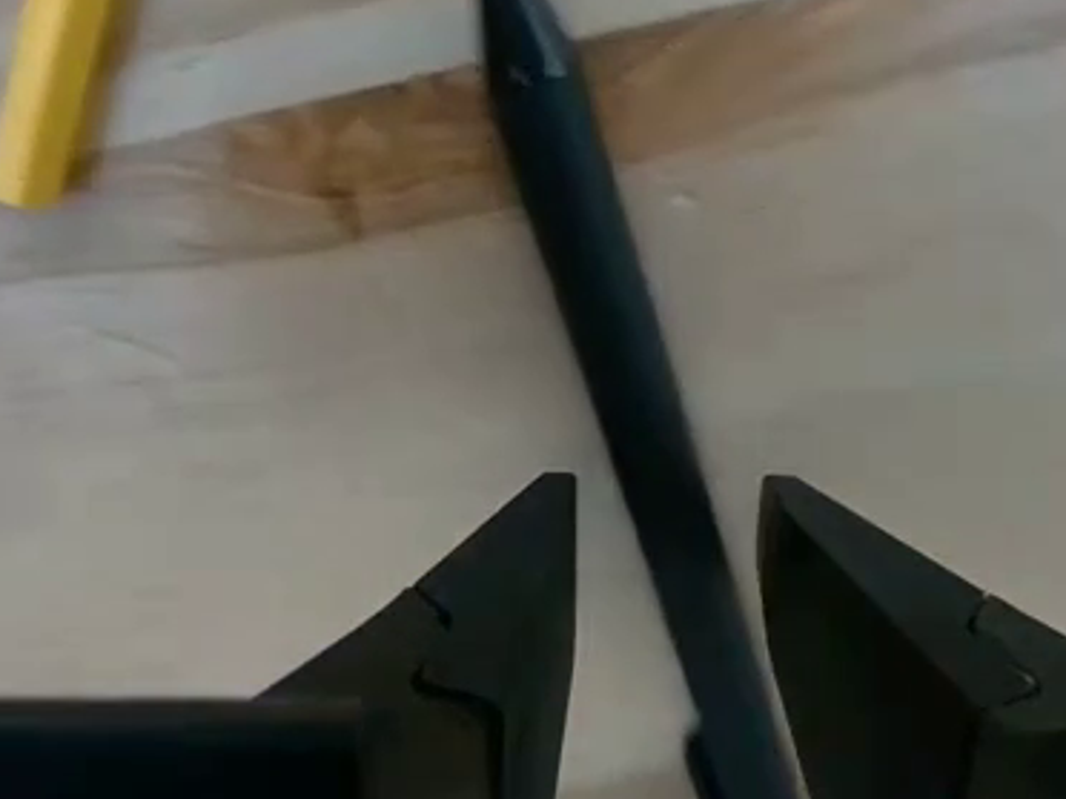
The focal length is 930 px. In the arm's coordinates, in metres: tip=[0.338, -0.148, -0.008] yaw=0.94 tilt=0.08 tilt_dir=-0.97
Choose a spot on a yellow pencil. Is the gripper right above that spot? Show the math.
Yellow pencil: at (53, 12)
Where the gripper would land: (681, 511)
Gap right in the image: about -0.061 m
Gap up in the image: about 0.057 m
Image right, in the arm's axes = (cos(yaw), sin(yaw)) = (cos(0.94), sin(0.94)) = (0.590, 0.808)
Image up, in the arm's axes = (-sin(yaw), cos(yaw)) = (-0.808, 0.590)
Move = gap right * image right + gap up * image up = -0.061 * (0.590, 0.808) + 0.057 * (-0.808, 0.590) = (-0.082, -0.016) m
New position = tip + move = (0.338, -0.148) + (-0.082, -0.016) = (0.256, -0.164) m
Length of the move = sqrt((-0.082)^2 + (-0.016)^2) = 0.084 m
Lined up (within 0.02 m)? 0.084 >= 0.02, so no
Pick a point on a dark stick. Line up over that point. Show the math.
Dark stick: at (548, 133)
Where the gripper would land: (681, 511)
Gap right in the image: about -0.014 m
Gap up in the image: about 0.045 m
Image right, in the arm's axes = (cos(yaw), sin(yaw)) = (cos(0.94), sin(0.94)) = (0.590, 0.808)
Image up, in the arm's axes = (-sin(yaw), cos(yaw)) = (-0.808, 0.590)
Move = gap right * image right + gap up * image up = -0.014 * (0.590, 0.808) + 0.045 * (-0.808, 0.590) = (-0.045, 0.015) m
New position = tip + move = (0.338, -0.148) + (-0.045, 0.015) = (0.293, -0.133) m
Length of the move = sqrt((-0.045)^2 + 0.015^2) = 0.047 m
Already lined up (within 0.02 m)? 0.047 >= 0.02, so no
